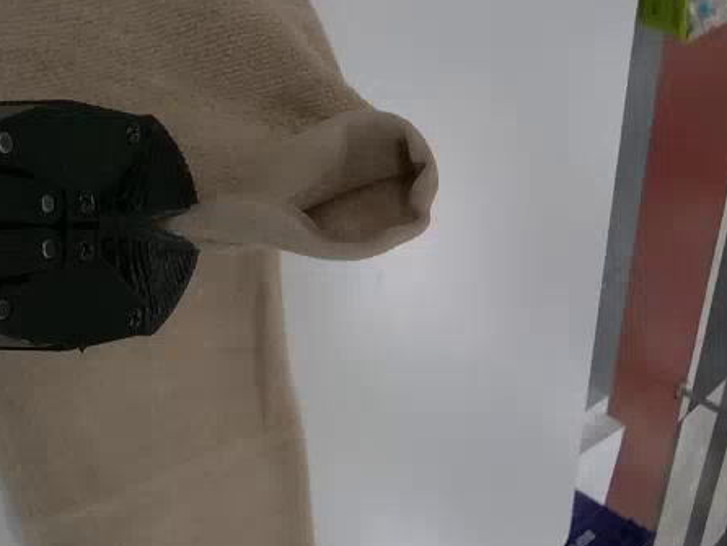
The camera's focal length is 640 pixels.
For this image, determine the depth of the towel at pixel (136, 458). Measure in inches.
15.6 in

which is deeper point (25, 59) or point (706, 519)
point (706, 519)

For this image, determine the depth of point (535, 108). Measure in inches.
20.5 in

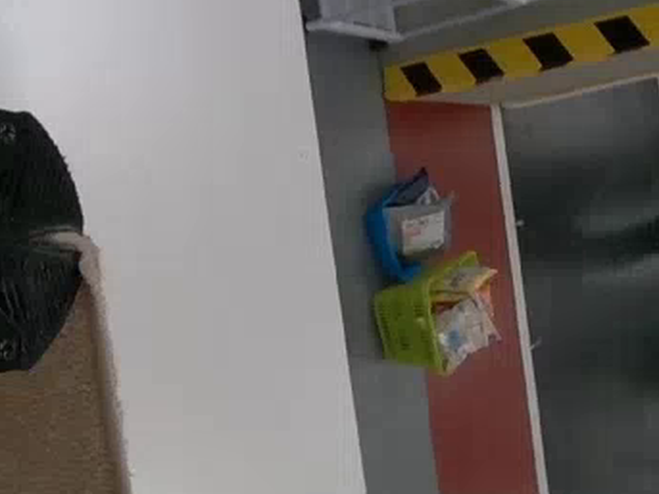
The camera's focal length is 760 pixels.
For this image, determine the depth of point (402, 245). Measure in inches.
82.4 in

which is deeper point (244, 385) or point (496, 150)
point (496, 150)

For this image, determine the depth of point (573, 398). Measure in inches.
137.3 in

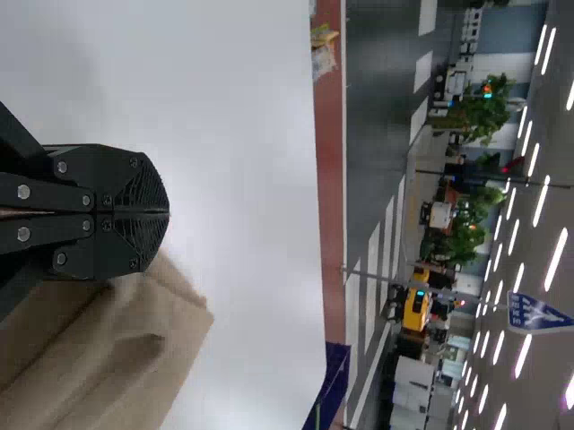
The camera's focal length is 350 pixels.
For this image, determine the depth of the towel at pixel (134, 350). Measure in inches.
10.9 in

which is deeper point (338, 19) or point (359, 167)
point (359, 167)

For this image, determine the depth of point (166, 167). Measure in inches.
12.2 in

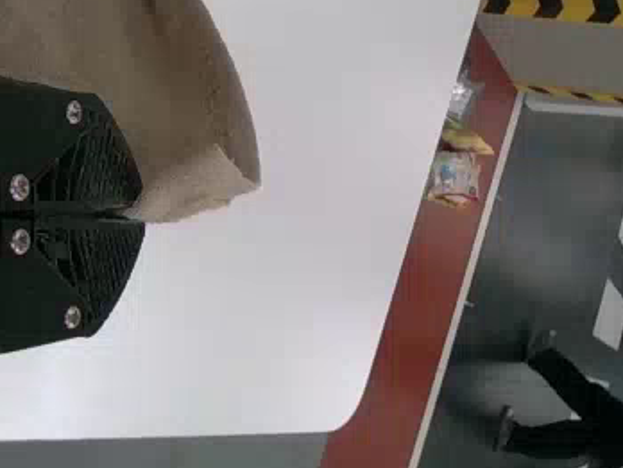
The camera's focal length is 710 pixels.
For this image, determine the depth of point (221, 366). Measure in inches.
17.4 in

which is deeper point (478, 343) or point (136, 459)
point (478, 343)

For this image, determine the depth of point (491, 131). Measure in inches.
117.9 in

